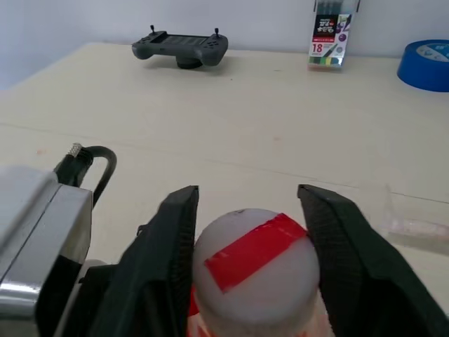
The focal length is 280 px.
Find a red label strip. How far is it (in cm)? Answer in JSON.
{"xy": [237, 261], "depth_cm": 7.6}
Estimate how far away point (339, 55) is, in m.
0.514
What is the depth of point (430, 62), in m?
0.447
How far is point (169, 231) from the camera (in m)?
0.069
